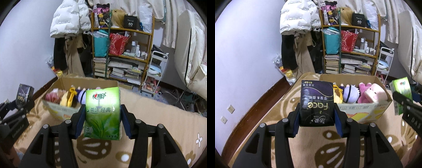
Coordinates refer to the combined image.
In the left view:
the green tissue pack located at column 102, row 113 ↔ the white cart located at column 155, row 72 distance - 93cm
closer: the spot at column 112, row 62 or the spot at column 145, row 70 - the spot at column 145, row 70
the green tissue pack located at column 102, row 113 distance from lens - 10cm
